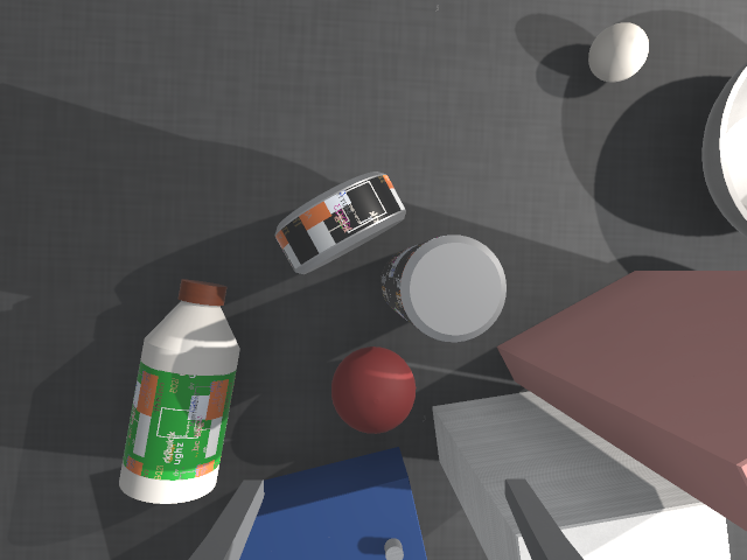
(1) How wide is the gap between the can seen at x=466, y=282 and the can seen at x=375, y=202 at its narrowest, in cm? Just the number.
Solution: 1.8
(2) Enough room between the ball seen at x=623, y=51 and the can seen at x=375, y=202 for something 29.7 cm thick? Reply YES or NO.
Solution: NO
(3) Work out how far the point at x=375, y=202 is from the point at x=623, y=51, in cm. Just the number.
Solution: 21.6
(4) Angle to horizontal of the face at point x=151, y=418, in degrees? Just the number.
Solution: 18
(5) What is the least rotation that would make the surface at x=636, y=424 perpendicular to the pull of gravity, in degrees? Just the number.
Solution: 90
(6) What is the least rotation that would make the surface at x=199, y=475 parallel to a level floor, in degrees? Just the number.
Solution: 51
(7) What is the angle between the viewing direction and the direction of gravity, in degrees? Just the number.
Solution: 4
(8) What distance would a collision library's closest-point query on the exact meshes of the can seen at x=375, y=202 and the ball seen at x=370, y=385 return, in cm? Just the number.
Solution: 6.5
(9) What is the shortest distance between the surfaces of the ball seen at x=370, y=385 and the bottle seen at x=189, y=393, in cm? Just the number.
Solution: 6.7
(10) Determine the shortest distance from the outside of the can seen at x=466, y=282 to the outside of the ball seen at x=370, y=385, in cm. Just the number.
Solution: 2.6
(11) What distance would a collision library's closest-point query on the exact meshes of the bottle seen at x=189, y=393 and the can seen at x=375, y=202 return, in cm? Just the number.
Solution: 4.8
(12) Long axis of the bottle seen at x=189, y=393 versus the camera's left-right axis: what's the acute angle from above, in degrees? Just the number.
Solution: 80
